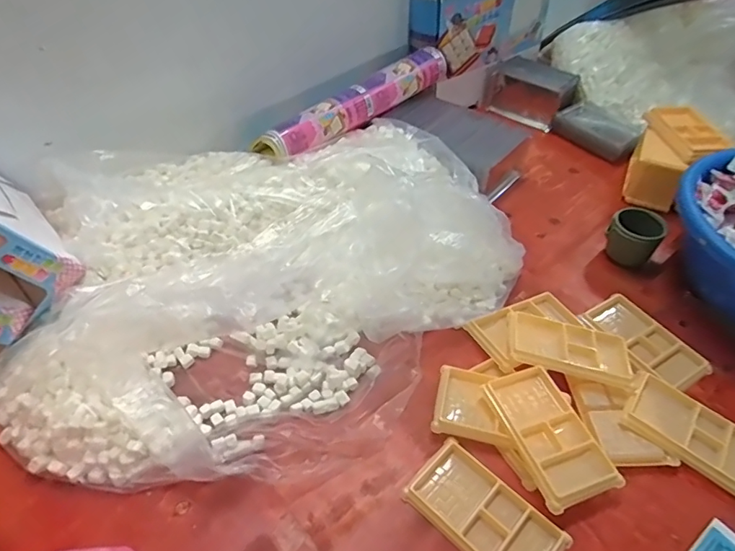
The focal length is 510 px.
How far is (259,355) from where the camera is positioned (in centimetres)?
57.7

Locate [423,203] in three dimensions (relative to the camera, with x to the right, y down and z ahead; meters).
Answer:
(0.068, -0.089, 0.619)

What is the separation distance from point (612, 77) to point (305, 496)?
89.9 centimetres

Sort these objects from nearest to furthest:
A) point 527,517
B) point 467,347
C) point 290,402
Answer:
point 527,517, point 290,402, point 467,347

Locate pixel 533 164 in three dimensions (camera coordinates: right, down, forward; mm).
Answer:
(287, -193, 875)

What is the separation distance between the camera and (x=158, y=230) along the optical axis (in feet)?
2.065

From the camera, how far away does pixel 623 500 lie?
0.483 m

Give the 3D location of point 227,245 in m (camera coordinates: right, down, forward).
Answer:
(-0.179, -0.038, 0.647)

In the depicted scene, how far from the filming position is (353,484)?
48.5 centimetres

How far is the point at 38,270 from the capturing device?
52.0 centimetres

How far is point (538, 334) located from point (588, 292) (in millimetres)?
144

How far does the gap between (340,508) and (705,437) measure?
0.375 meters

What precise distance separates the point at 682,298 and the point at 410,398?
0.398 m

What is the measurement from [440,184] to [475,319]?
0.167 metres

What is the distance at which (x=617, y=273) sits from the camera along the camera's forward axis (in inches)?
27.46

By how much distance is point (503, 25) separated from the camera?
943mm

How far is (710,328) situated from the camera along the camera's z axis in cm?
63.9

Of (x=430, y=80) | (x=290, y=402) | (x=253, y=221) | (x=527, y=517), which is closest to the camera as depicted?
(x=527, y=517)

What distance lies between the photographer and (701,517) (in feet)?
1.558

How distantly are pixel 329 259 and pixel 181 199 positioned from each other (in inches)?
7.99

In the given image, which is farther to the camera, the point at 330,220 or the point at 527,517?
the point at 330,220

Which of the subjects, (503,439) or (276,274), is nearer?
(503,439)
